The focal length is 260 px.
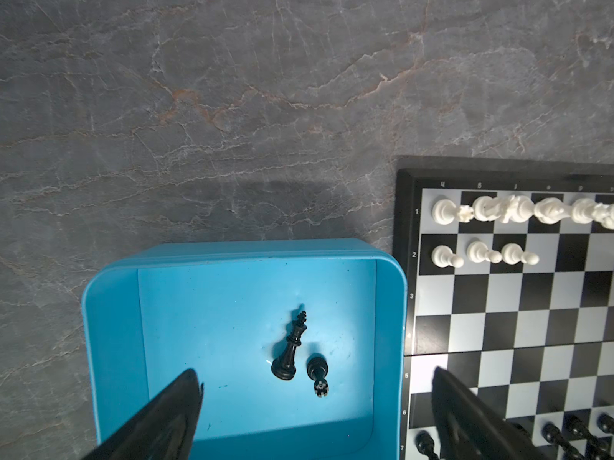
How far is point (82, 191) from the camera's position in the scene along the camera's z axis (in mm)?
187

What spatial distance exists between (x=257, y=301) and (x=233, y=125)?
4.96 inches

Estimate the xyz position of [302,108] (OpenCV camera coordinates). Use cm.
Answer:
(-0.3, -8.5, 19.5)

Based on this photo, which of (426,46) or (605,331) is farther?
(605,331)

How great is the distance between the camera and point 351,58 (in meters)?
0.195

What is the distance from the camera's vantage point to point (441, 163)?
0.690 feet

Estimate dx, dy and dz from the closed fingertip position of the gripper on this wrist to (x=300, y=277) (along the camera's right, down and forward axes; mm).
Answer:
(-8, -17, 113)

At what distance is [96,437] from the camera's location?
20.5 centimetres

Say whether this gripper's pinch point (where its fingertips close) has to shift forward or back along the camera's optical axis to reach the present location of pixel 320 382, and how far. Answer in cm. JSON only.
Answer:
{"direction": "forward", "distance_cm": 9.7}

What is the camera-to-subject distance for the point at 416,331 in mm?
207

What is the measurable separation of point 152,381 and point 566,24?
432mm

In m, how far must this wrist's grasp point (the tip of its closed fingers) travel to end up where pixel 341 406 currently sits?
0.160

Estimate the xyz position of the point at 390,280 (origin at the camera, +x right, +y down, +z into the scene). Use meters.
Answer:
(0.059, 0.034, 0.180)

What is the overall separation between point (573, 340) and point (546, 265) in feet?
0.252

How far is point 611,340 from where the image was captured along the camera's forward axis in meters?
0.228

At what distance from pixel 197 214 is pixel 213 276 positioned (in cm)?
4.6

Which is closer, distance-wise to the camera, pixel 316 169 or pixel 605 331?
pixel 316 169

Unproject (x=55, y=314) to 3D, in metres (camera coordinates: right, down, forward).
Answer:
(-0.183, 0.057, 0.193)

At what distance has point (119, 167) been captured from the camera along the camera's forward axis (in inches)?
7.38

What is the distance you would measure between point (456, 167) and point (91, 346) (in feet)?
0.897

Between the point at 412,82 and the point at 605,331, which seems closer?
the point at 412,82

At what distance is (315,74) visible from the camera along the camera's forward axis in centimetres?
19.3

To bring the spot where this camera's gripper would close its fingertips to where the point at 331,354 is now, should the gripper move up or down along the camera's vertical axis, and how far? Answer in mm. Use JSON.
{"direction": "down", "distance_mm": 47}

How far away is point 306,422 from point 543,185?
0.271m

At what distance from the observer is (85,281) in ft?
0.634
